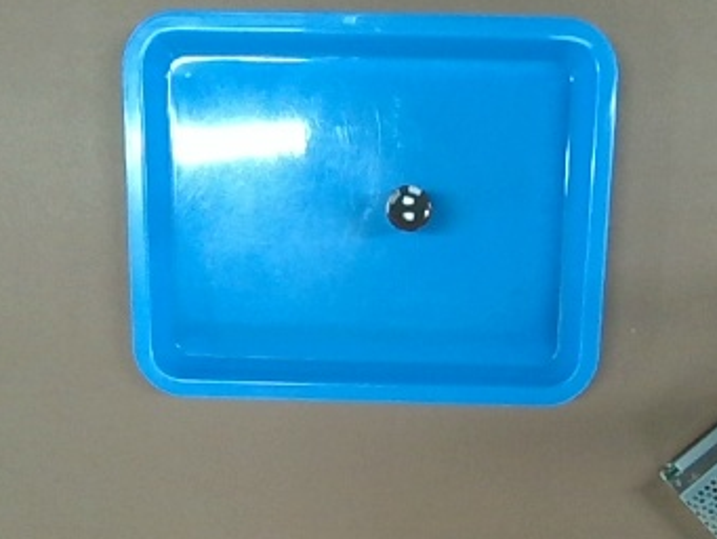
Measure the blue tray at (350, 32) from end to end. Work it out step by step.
Physical size ≈ 33.6 cm
Opposite edges: (128, 201), (609, 213)
Size in the image = √((609 − 128)² + (213 − 201)²) = 481 px
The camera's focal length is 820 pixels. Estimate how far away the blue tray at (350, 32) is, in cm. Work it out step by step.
Distance = focal length × physical size ÷ size in the image = 820 × 33.6 ÷ 481 = 57.3 cm
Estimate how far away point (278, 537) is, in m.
0.639
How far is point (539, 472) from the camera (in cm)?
62.7
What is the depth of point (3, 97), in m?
0.576
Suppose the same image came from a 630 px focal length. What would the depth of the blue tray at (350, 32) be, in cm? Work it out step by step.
Distance = focal length × physical size ÷ size in the image = 630 × 33.6 ÷ 481 = 44.0 cm
